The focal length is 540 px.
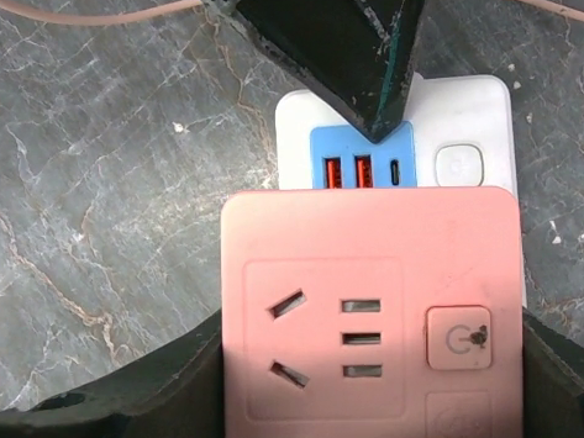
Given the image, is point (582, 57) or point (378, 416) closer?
point (378, 416)

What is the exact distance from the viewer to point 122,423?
6.9 centimetres

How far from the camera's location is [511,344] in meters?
0.10

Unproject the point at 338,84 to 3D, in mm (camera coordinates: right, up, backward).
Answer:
(12, 34, -137)

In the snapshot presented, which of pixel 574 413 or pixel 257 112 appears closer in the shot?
pixel 574 413

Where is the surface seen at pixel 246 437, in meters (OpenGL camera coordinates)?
(-0.008, -0.042, -0.104)

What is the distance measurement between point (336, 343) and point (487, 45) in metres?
0.15

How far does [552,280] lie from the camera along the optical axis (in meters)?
0.18

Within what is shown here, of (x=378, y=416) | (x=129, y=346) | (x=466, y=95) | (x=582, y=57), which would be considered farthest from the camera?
(x=129, y=346)

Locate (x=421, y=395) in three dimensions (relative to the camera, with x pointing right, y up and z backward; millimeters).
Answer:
(25, -34, -99)

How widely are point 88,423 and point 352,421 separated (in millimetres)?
53

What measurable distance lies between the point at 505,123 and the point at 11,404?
0.21 m

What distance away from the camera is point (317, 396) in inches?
4.00

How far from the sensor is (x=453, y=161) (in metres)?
0.17

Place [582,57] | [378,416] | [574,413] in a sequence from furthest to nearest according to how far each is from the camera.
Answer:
[582,57] > [378,416] > [574,413]

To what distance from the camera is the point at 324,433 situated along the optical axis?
0.10 meters

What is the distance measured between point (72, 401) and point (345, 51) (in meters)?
0.09

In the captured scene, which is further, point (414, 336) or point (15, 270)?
point (15, 270)

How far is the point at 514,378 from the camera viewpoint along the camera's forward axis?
0.10m

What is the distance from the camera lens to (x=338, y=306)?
0.10 meters

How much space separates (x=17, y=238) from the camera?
0.761 ft

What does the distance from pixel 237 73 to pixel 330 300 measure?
14.0cm

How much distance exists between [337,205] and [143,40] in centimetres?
15.7
